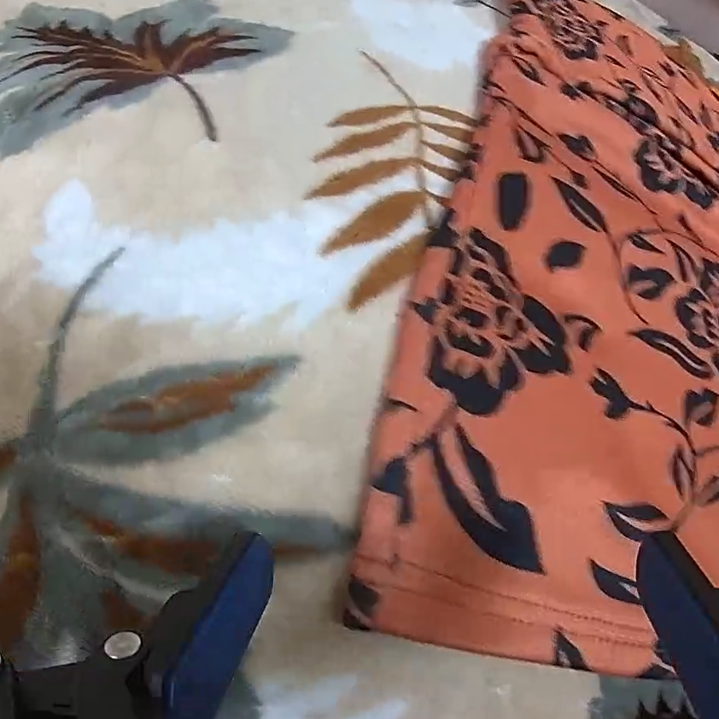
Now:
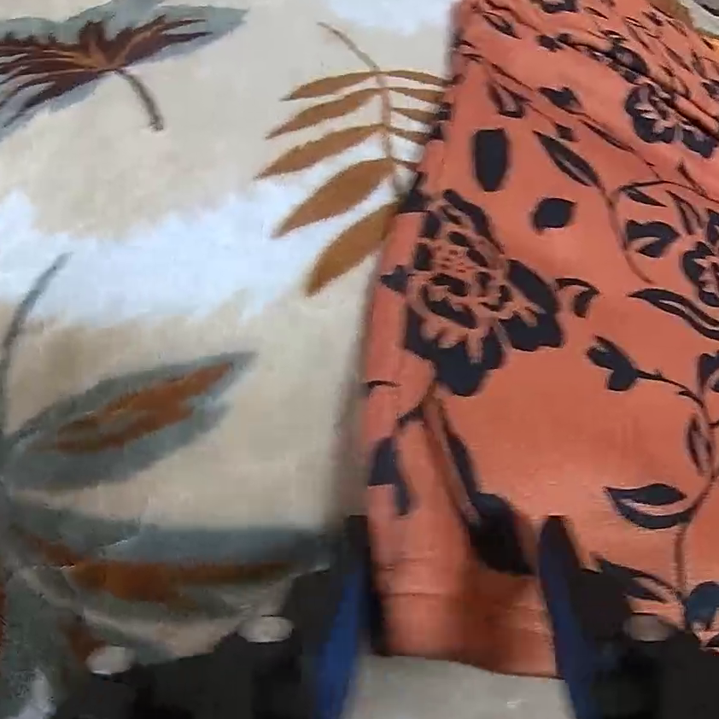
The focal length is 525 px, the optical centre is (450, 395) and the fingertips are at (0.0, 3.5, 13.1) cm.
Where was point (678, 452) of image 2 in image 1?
[663, 476]
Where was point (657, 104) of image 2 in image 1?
[664, 155]
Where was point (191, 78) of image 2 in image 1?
[244, 93]
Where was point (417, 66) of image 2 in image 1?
[450, 103]
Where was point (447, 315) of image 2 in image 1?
[465, 348]
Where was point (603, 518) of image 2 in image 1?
[596, 529]
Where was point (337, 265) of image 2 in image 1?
[375, 286]
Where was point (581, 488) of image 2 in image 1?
[579, 501]
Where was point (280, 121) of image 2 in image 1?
[325, 146]
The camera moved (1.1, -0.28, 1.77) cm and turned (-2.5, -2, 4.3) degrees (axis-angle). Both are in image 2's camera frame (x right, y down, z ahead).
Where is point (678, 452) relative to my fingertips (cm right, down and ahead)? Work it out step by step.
Match in image 1: (663, 476)
Lens distortion: significant, but it mostly cancels in the depth
Corrected for the turn = (663, 476) rotated by (2.5, 2, -4.3) degrees = (688, 437)
Parallax in y = 437 - 452 = -15 px
Pixels from centre = 437 - 395 = 42 px
Depth = (focal length · move down - pixels from centre · move ahead) / parallax = (525 · (-0.28) - 42 · 1.77) / (-15) = (-147 - 74.34) / (-15) = -221.34 / (-15) = 14.8 cm
Right of the camera ≈ 6.9 cm
Down from the camera ≈ 1.7 cm
From the fingertips = (right, down, depth) - fingertips = (6.9, 1.7, 14.8) - (0.0, 3.5, 13.1) = (6.9, -1.8, 1.7) cm
Between the fingers? no
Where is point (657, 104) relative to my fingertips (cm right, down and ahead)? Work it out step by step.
Match in image 1: (664, 155)
Lens distortion: too large to triangulate
Depth by eye ≈ 22.9 cm
Right of the camera ≈ 10.9 cm
Down from the camera ≈ -15.3 cm
From the fingertips = (right, down, depth) - fingertips = (10.9, -15.3, 22.9) - (0.0, 3.5, 13.1) = (10.9, -18.8, 9.8) cm
Between the fingers? no
